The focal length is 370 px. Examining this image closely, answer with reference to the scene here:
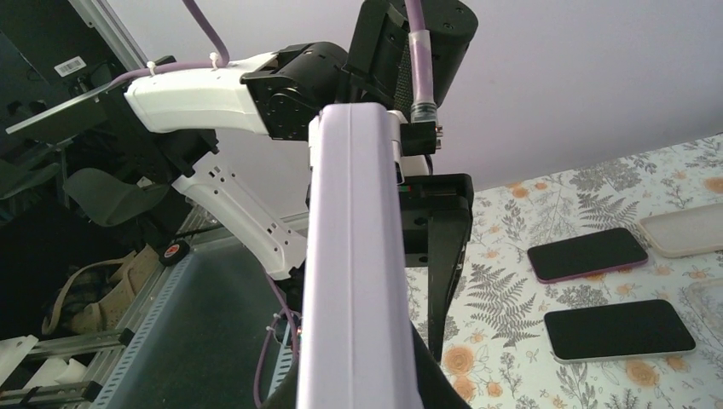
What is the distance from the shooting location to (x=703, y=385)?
385mm

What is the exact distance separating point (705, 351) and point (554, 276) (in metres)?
0.17

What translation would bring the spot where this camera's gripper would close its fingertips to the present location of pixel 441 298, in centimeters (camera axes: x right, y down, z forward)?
(3.8, 1.3, 9.3)

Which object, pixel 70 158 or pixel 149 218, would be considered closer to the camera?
pixel 149 218

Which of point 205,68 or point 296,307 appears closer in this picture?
point 205,68

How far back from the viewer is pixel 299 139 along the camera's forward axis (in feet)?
0.97

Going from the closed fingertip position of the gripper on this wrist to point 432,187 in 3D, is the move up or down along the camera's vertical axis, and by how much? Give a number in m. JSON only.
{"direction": "up", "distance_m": 0.046}

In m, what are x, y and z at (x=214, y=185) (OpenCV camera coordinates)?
(-0.184, -0.028, 0.451)

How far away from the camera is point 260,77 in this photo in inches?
10.82

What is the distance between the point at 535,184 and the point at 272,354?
571 millimetres

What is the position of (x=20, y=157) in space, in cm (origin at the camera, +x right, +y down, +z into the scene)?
(-297.7, -43.9, 314.7)

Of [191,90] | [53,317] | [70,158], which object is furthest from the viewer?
[70,158]

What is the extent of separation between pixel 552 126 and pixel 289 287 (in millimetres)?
573

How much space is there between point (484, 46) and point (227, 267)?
705 mm

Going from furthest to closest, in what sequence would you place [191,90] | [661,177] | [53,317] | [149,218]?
[149,218] > [53,317] > [661,177] > [191,90]

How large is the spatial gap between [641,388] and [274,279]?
18.28 inches

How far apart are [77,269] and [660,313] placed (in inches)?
63.91

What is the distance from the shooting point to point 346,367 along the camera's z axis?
0.05 meters

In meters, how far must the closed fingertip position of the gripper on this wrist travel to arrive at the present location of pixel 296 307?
0.48

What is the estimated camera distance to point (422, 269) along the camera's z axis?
2.098 ft

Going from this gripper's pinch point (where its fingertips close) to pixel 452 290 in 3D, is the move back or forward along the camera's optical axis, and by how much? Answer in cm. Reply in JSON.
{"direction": "forward", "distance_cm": 10.9}

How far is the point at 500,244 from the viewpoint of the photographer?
0.62 metres

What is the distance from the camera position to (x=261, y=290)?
74.4cm

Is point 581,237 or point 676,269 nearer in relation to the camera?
point 676,269

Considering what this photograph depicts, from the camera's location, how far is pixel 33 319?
3.611 ft

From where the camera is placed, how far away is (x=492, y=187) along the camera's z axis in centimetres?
80.1

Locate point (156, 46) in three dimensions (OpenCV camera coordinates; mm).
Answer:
(-382, -298, 670)
